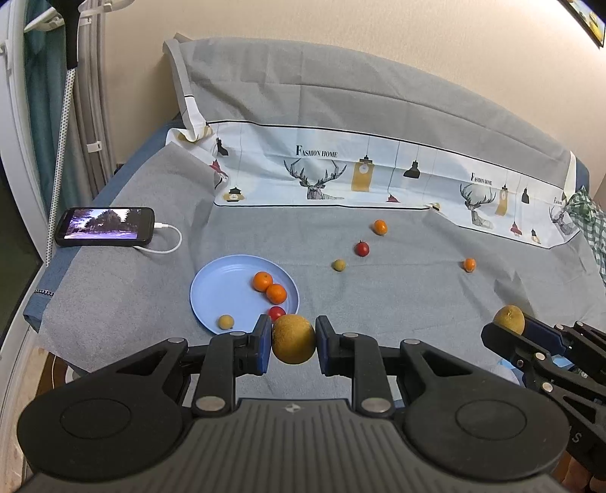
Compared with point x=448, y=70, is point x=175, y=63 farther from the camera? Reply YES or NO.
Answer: NO
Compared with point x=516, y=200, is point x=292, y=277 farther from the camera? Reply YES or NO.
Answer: NO
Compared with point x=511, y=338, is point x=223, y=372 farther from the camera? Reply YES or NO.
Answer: NO
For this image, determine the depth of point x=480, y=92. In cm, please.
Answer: Close to 78.9 centimetres.
